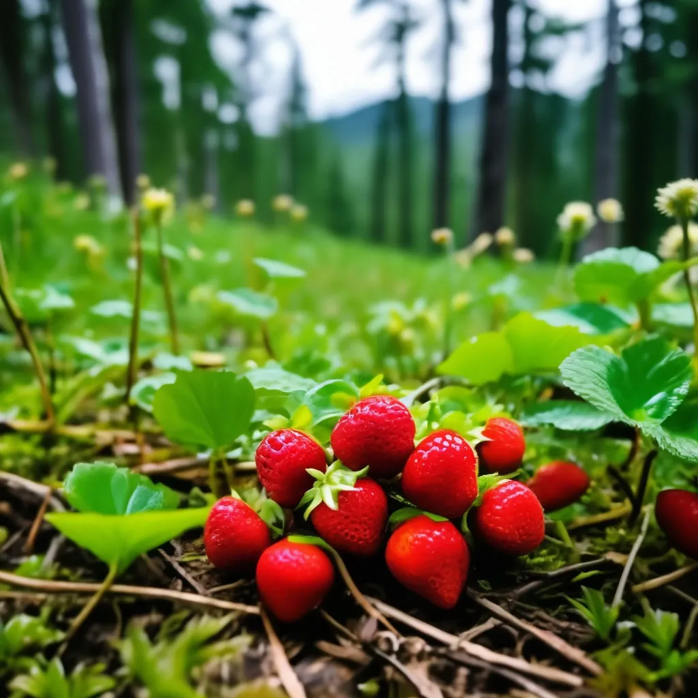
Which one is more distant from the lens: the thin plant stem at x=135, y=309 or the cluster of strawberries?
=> the thin plant stem
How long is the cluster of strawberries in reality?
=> 8.8 cm
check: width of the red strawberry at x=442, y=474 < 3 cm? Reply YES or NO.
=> YES
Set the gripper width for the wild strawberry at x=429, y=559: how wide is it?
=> 1.7 cm
